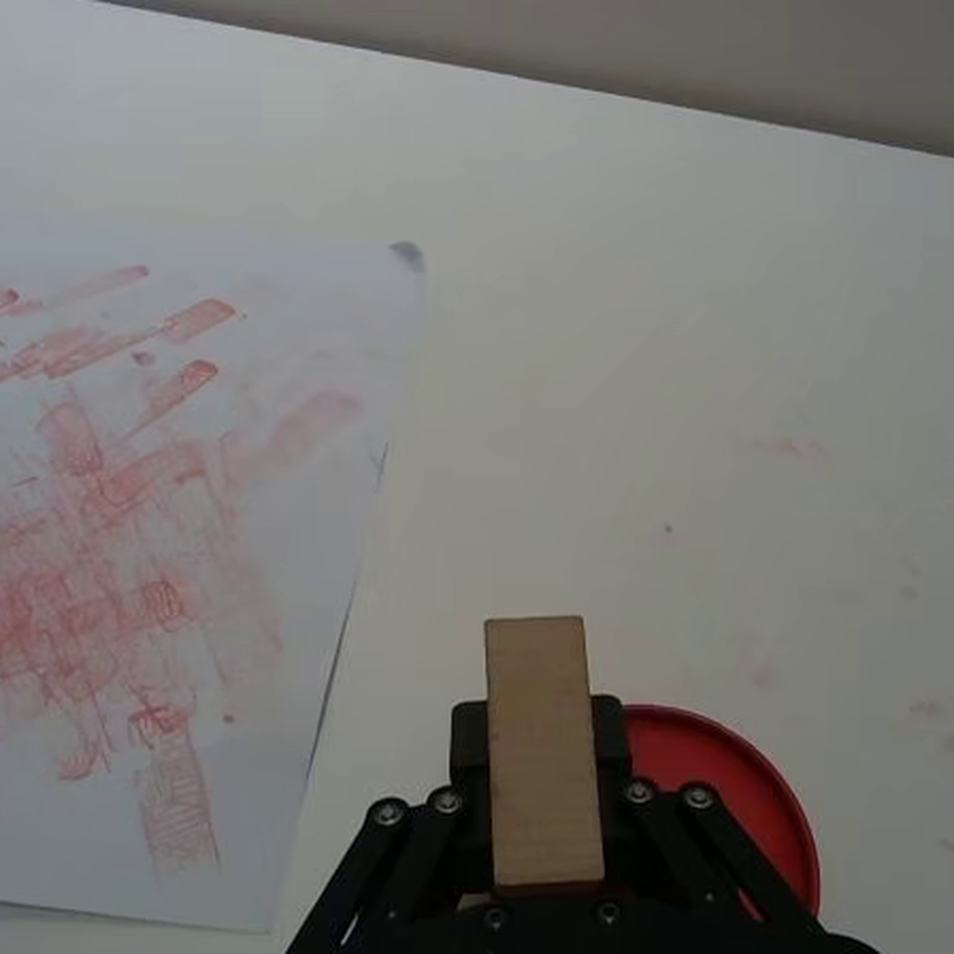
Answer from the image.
What's the actual width across the stamp at pixel <539, 746>? 0.7 inches
What's the spatial distance between the paper at pixel <73, 471> and the stamp at pixel <539, 746>? 5.8 inches
Whats the length of the stamp at pixel <539, 746> 1.8 inches
